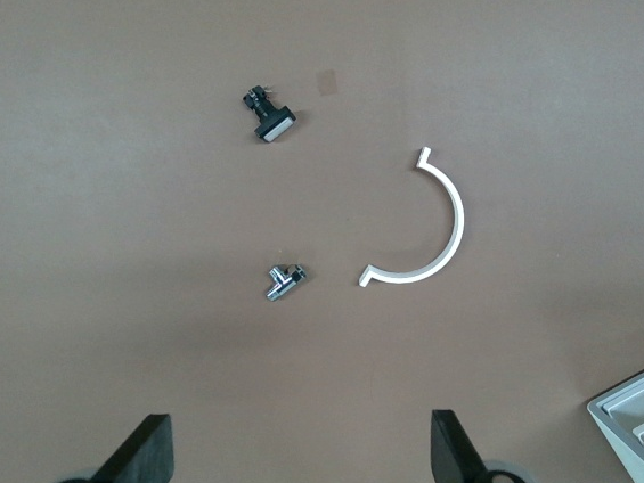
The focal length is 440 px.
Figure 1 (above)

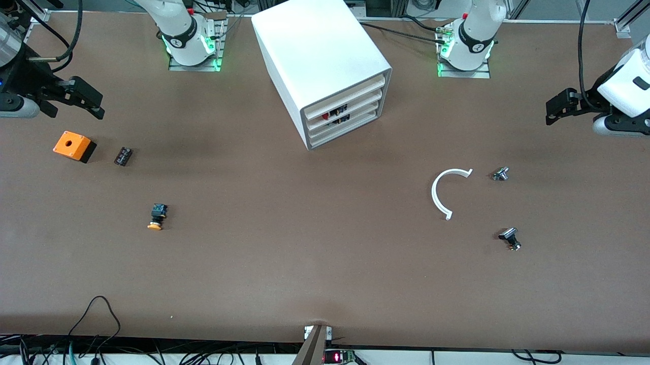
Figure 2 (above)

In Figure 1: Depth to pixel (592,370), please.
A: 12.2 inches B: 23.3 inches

B

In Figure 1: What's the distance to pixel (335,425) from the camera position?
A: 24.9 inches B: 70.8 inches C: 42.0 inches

A

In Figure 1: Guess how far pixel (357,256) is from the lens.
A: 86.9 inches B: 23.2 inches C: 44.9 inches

B

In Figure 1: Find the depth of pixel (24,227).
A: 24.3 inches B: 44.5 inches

A

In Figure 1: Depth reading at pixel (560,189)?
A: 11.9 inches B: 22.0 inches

B

